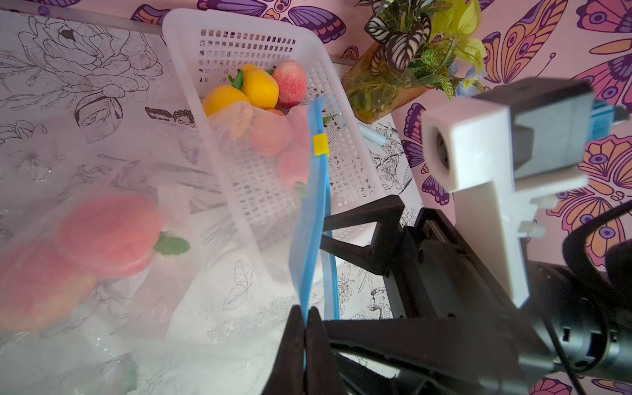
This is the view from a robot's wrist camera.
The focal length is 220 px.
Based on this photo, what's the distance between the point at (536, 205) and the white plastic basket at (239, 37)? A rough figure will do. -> Just about 38 cm.
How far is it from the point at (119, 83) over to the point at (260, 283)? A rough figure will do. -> Close to 32 cm.
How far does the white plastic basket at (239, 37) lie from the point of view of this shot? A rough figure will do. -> Approximately 33 cm.
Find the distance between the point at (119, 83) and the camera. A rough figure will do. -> Roughly 31 cm from the viewpoint.
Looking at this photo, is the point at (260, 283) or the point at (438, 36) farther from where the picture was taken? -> It would be the point at (438, 36).
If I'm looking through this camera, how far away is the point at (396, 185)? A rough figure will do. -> 60 cm or so.
